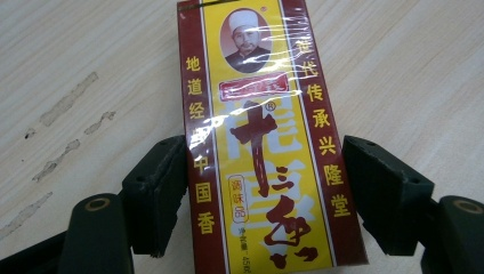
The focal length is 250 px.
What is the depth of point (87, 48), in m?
0.144
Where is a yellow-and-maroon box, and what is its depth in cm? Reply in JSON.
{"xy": [274, 219], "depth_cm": 7.5}
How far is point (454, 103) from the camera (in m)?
0.117
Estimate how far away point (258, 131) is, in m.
0.083
